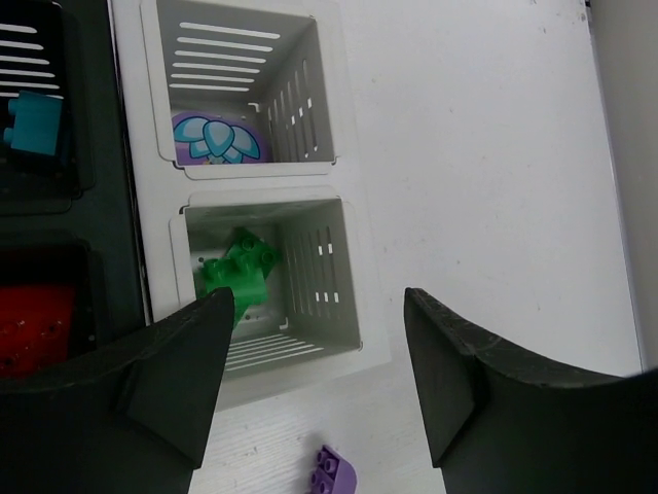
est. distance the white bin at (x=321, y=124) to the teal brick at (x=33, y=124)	149 millimetres.
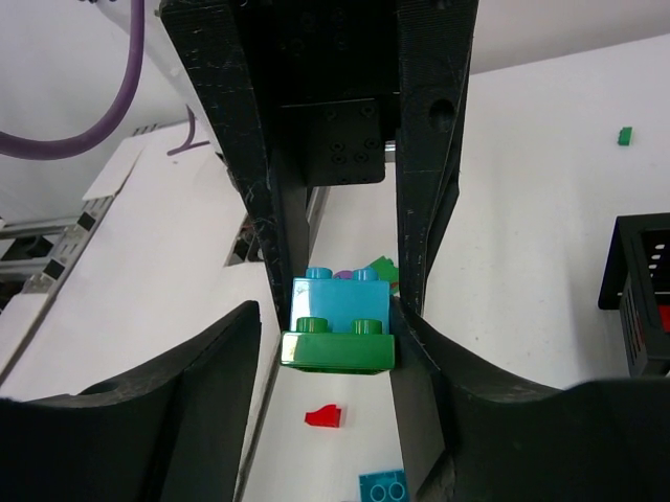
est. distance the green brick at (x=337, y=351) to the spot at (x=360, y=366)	8 millimetres.
